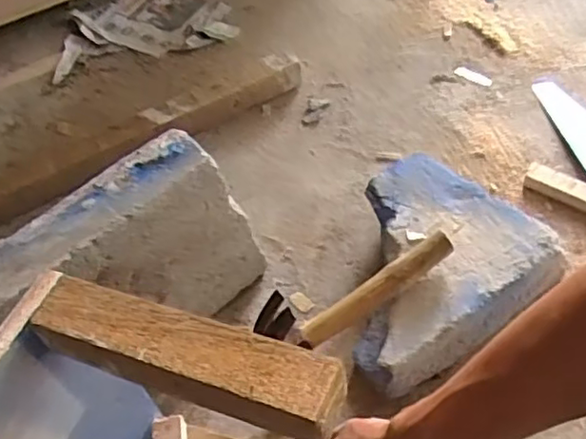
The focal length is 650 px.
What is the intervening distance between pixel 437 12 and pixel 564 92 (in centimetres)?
27.2

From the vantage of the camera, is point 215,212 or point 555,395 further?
point 215,212

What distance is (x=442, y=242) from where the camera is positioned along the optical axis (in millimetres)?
613

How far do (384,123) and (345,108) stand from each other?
0.062 meters

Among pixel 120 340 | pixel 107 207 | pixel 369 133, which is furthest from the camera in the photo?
pixel 369 133

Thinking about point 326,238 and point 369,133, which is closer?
point 326,238

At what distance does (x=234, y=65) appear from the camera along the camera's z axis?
3.256 ft

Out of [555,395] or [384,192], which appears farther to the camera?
[384,192]

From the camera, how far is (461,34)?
38.87 inches

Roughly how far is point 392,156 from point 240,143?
8.42 inches

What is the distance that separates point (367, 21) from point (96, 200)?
62.1 cm

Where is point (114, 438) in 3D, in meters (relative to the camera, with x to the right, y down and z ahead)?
(-0.148, 0.183, 0.547)

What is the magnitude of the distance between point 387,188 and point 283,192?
0.179 meters

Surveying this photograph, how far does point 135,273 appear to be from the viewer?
0.606 m

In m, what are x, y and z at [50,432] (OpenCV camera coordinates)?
(-0.170, 0.150, 0.464)

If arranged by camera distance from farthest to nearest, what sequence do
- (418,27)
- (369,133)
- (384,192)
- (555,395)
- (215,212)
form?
1. (418,27)
2. (369,133)
3. (384,192)
4. (215,212)
5. (555,395)

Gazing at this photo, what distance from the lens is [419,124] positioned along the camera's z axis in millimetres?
883

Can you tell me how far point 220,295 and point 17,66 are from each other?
2.082ft

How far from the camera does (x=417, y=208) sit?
687mm

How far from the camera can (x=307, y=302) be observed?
721 mm

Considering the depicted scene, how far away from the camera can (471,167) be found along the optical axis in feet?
2.639

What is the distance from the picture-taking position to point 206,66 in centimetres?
101.2

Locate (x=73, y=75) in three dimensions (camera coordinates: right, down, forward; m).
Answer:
(-0.351, -0.231, 1.056)
